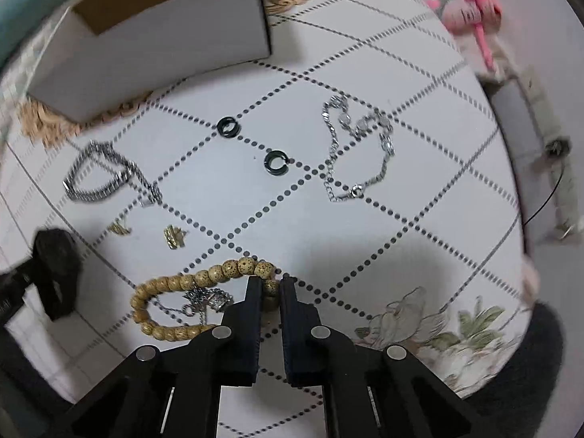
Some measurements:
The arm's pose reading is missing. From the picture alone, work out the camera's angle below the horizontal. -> Approximately 83 degrees
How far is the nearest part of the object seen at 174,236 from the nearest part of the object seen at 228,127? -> Approximately 0.06 m
